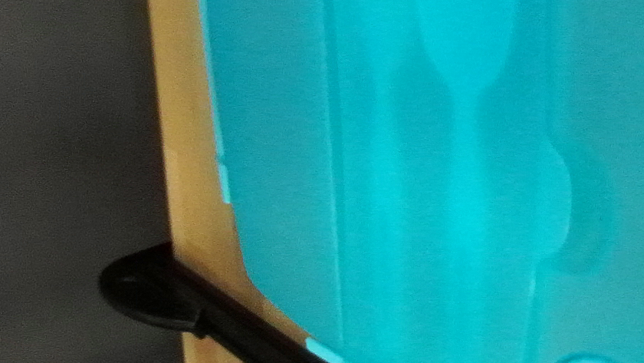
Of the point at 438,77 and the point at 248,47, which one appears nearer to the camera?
the point at 438,77

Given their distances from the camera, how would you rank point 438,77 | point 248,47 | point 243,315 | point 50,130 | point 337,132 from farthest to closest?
point 50,130, point 243,315, point 248,47, point 337,132, point 438,77

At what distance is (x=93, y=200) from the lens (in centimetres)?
68.4

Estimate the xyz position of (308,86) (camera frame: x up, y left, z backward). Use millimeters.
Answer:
(28, 3, -249)

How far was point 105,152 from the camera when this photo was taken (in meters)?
0.677

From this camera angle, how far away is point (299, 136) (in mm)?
263

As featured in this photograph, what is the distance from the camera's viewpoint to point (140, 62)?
677mm

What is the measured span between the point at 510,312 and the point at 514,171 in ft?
0.122

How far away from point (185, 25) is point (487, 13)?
0.324 metres

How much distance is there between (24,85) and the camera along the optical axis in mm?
625

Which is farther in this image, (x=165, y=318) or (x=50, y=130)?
(x=50, y=130)

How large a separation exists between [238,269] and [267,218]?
218 millimetres

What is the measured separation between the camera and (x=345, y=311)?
0.884 ft

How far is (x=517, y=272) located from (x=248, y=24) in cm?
12.6

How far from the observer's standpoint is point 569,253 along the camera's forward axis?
0.175 metres

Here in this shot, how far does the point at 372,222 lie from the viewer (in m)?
0.241

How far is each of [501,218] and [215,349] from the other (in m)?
0.405

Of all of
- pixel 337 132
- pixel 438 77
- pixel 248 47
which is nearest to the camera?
pixel 438 77

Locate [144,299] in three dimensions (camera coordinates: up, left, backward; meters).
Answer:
(-0.076, 0.110, -0.536)

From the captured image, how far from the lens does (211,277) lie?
535mm

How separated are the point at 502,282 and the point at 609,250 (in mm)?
37

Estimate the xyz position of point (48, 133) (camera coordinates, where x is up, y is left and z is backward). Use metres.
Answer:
(0.032, 0.195, -0.646)

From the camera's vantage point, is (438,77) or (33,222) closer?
(438,77)
